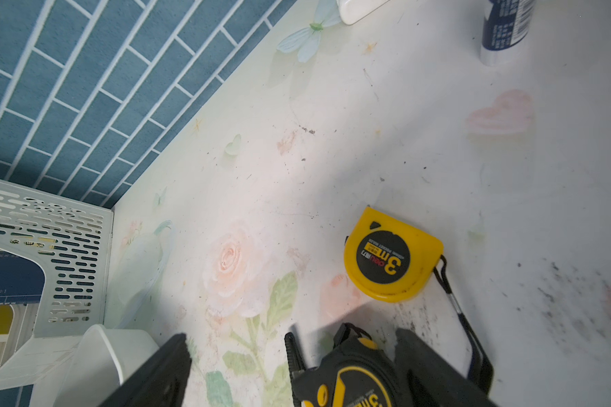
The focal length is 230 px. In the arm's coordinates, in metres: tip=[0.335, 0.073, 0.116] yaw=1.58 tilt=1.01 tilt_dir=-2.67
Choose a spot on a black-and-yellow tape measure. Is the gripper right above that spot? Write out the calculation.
Black-and-yellow tape measure: pixel (347, 380)
Going straight down, the gripper lands at: (364, 329)
Offset right in the picture: about -0.005 m
Offset up in the picture: about -0.026 m
Picture right, in the arm's axes = (cos(yaw), sin(yaw)) = (cos(1.58), sin(1.58)) = (-0.009, 1.000)
Picture up, in the arm's axes = (-sin(yaw), cos(yaw)) = (-1.000, -0.009)
Move = offset right * picture right + offset up * picture up = -0.005 * (-0.009, 1.000) + (-0.026) * (-1.000, -0.009) = (0.026, -0.005) m
New position = tip + move = (0.335, 0.073) + (0.026, -0.005) = (0.361, 0.068) m
Length of the move = sqrt(0.026^2 + (-0.005)^2) = 0.026 m
Lined up (within 0.02 m)? 0.026 >= 0.02, so no
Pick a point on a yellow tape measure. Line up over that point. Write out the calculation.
Yellow tape measure: pixel (389, 255)
Going straight down, the gripper lands at: (364, 329)
Offset right in the picture: about 0.028 m
Offset up in the picture: about 0.044 m
Picture right, in the arm's axes = (cos(yaw), sin(yaw)) = (cos(1.58), sin(1.58)) = (-0.009, 1.000)
Picture up, in the arm's axes = (-sin(yaw), cos(yaw)) = (-1.000, -0.009)
Move = offset right * picture right + offset up * picture up = 0.028 * (-0.009, 1.000) + 0.044 * (-1.000, -0.009) = (-0.044, 0.028) m
New position = tip + move = (0.335, 0.073) + (-0.044, 0.028) = (0.291, 0.101) m
Length of the move = sqrt((-0.044)^2 + 0.028^2) = 0.052 m
Lined up already (within 0.02 m)? 0.052 >= 0.02, so no
